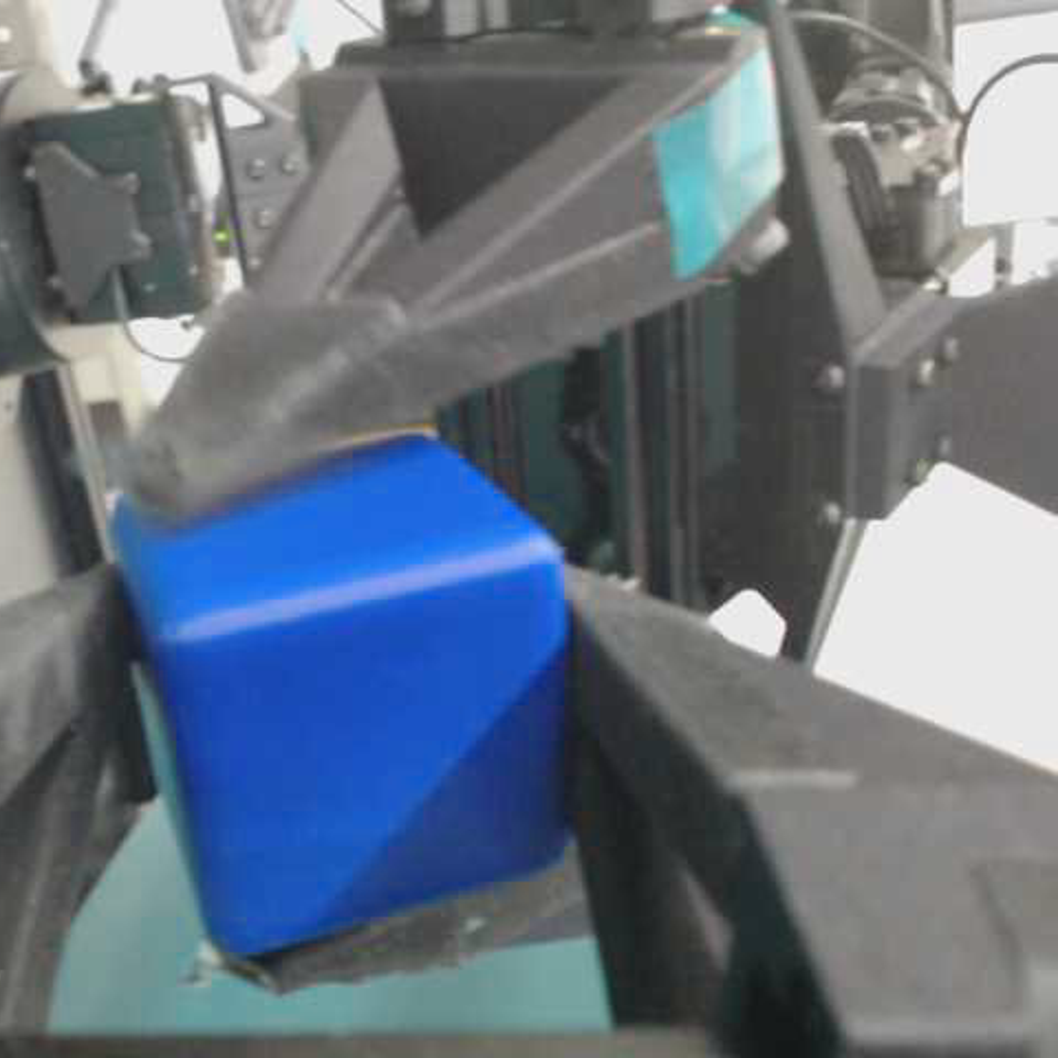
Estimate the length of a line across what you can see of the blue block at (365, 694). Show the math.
Physical size ≈ 4.3 cm
Opposite edges: (315, 478), (414, 903)
Size in the image = √((414 - 315)² + (903 - 478)²) = 436 px
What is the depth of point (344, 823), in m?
0.13
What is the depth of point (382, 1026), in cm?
64.8
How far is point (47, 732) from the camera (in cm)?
12.8
